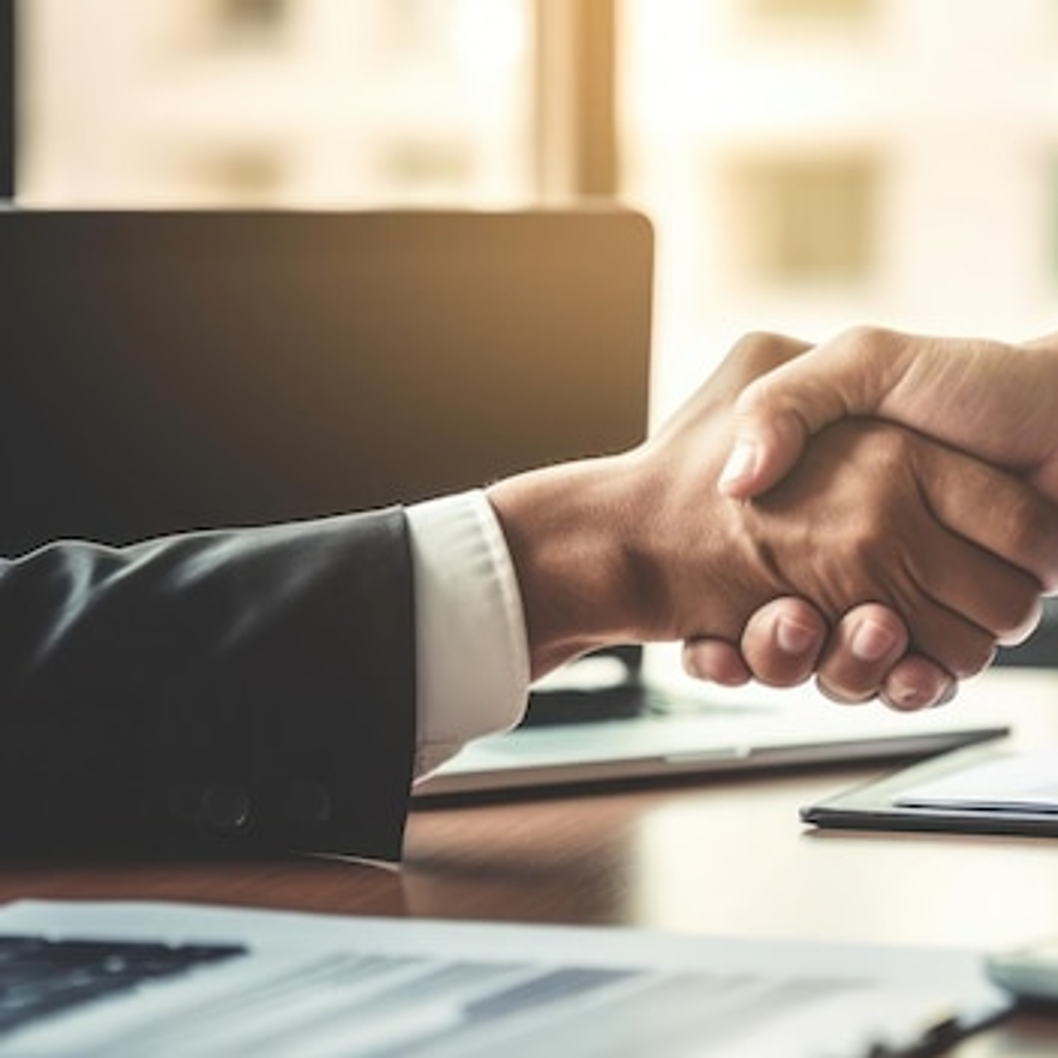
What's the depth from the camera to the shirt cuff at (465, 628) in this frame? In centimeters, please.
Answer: 120.1 cm
